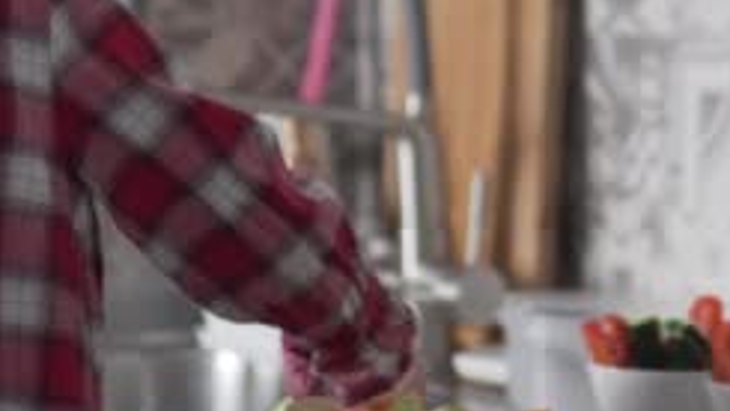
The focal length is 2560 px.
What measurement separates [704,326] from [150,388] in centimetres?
75

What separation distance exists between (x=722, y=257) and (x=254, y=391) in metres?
0.48

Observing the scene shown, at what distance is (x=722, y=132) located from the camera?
2004 mm

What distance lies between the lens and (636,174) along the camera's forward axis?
2.14m

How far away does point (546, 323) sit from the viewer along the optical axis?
81.3 inches

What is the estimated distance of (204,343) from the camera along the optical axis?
2.33 meters

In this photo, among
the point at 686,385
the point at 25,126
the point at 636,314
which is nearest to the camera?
the point at 25,126

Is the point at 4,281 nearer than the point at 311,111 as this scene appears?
Yes

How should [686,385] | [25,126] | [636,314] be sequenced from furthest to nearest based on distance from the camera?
[636,314], [686,385], [25,126]

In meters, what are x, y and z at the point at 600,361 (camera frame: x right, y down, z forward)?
(0.16, 0.10, 1.69)

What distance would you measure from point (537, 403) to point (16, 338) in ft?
2.80

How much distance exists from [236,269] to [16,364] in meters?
0.13

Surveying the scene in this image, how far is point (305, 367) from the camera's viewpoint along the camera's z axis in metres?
1.47

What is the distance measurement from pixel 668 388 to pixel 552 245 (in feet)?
1.96

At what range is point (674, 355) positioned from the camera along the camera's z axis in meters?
1.67

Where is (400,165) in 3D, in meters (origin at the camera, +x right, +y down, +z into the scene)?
(0.03, -0.03, 2.19)

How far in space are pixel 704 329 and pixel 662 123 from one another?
1.41 ft

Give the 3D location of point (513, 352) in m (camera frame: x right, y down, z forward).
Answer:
(0.12, 0.12, 2.12)

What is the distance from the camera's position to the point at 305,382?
149cm

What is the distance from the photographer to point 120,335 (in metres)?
2.39

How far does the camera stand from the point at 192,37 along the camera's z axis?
2529mm

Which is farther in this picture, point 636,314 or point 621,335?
point 636,314
